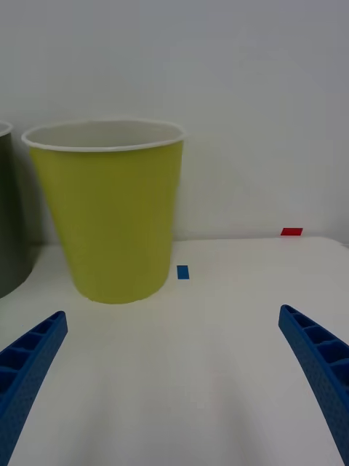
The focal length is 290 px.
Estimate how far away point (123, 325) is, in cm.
38.3
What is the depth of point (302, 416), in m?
0.28
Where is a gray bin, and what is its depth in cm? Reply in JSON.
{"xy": [11, 218], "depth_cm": 40.0}
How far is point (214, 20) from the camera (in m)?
0.39
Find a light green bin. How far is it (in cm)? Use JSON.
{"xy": [109, 218], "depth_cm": 33.7}
